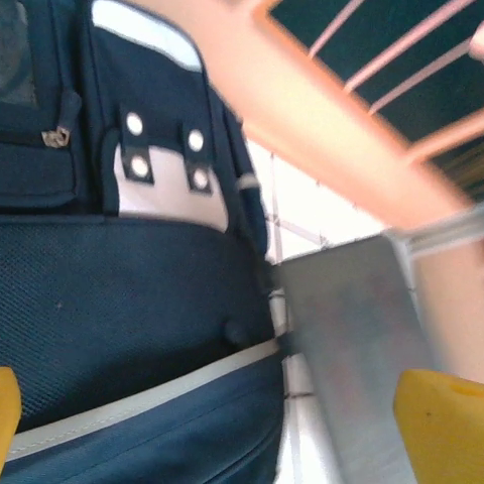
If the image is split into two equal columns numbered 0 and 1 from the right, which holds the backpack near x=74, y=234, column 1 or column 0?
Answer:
Column 1.
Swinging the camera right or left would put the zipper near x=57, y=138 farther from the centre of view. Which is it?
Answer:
Right.
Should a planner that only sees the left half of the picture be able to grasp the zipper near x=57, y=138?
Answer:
Yes.
